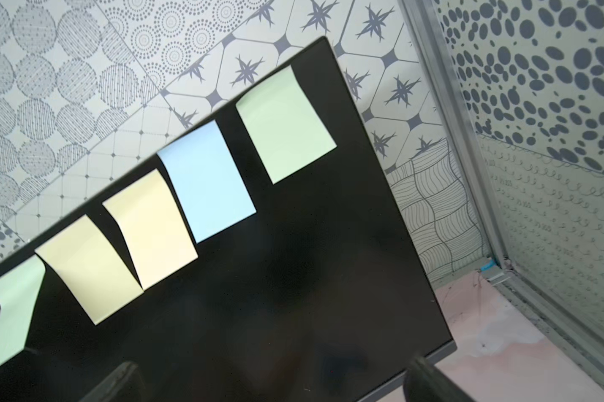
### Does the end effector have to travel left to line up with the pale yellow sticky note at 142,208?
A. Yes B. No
A

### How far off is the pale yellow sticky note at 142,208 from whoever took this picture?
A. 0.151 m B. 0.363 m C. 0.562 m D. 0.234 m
D

